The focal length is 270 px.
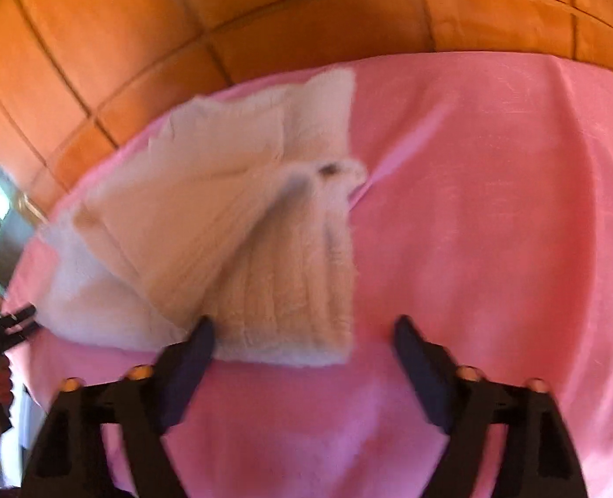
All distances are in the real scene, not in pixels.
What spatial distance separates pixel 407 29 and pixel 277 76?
0.252 m

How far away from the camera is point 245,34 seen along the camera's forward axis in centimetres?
35.0

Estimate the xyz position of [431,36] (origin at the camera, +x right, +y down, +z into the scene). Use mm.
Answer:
(222, -368, 318)

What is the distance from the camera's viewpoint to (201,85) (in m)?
0.438

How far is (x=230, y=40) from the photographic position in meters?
0.360

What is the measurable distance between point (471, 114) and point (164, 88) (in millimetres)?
557

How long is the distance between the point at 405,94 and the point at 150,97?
52.2 cm

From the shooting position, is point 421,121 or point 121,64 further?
point 121,64

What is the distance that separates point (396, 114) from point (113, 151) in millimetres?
705

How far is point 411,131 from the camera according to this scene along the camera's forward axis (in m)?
0.211

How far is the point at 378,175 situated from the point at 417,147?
0.159 feet

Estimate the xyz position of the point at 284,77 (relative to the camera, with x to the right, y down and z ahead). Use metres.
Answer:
(-0.036, -0.299, 0.400)

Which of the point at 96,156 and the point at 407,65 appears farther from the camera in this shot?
the point at 96,156

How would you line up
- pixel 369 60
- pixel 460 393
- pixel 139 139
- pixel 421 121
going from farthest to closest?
pixel 139 139 → pixel 369 60 → pixel 421 121 → pixel 460 393

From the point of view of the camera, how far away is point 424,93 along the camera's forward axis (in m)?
0.238

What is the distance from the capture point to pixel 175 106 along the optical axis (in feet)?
1.554

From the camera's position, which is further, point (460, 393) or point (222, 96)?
point (222, 96)

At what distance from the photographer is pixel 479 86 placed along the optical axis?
0.751 feet

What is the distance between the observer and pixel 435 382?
0.075 metres

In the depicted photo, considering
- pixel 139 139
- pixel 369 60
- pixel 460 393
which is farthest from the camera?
pixel 139 139

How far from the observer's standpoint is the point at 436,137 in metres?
0.207

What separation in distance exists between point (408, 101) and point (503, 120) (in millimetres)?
105

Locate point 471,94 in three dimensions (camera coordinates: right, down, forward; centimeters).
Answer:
(18.8, -17.3, 22.3)
